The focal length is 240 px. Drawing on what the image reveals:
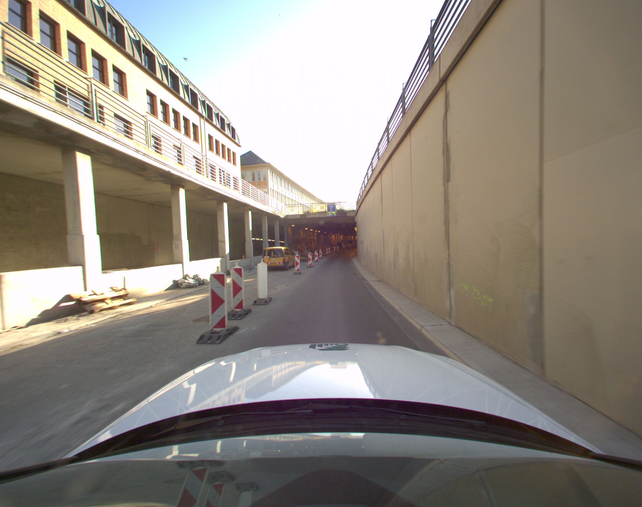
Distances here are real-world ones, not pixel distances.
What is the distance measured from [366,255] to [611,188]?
606 inches

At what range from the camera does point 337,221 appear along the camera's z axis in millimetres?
30010

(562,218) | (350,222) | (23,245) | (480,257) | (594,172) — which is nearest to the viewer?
(594,172)

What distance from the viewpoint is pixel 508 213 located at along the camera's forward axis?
116 inches

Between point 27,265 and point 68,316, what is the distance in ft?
19.0

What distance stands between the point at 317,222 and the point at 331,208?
3107mm

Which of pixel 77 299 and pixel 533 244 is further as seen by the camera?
pixel 77 299

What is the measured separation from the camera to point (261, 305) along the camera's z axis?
694 cm

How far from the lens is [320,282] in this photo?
36.7 ft

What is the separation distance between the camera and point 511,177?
9.39ft

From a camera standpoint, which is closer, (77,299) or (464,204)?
(464,204)

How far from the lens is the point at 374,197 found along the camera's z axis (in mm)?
12340

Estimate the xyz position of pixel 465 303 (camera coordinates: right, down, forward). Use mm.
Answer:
(2447, 839, 4018)

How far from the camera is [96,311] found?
615cm

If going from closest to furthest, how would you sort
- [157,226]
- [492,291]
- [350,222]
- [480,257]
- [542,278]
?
[542,278], [492,291], [480,257], [157,226], [350,222]

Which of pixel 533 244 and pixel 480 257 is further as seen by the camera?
pixel 480 257

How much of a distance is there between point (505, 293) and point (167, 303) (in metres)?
8.34

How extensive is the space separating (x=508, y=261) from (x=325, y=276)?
1103 centimetres

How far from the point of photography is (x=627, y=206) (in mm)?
1749

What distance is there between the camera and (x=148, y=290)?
880cm

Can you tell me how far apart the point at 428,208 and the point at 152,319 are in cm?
688

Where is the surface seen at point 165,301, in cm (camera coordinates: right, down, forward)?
(-500, 153, 785)

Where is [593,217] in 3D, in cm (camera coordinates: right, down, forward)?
(230, -30, 198)
